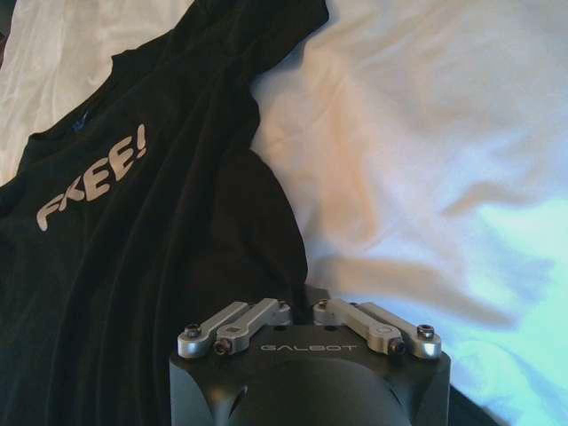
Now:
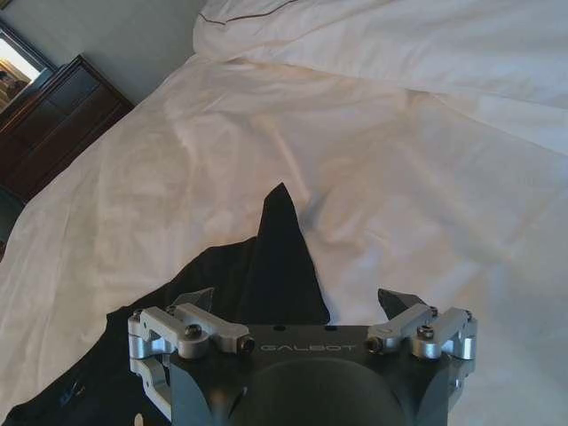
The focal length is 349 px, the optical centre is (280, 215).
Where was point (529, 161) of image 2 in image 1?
out of view
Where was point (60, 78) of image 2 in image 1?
out of view
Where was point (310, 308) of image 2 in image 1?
[311, 13]
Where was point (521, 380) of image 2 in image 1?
[509, 35]
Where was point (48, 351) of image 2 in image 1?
[59, 94]
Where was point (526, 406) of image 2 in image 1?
[504, 56]
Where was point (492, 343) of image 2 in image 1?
[492, 8]
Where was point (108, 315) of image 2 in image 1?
[113, 57]
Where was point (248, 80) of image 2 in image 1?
out of view
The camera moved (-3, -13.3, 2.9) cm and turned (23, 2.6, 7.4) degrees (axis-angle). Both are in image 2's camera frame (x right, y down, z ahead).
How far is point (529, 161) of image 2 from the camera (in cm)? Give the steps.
In image 1: out of view, so can't triangulate
Depth by eye ≈ 28.4 cm
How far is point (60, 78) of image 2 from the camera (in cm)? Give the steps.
In image 1: out of view, so can't triangulate
Depth by eye ≈ 250.1 cm
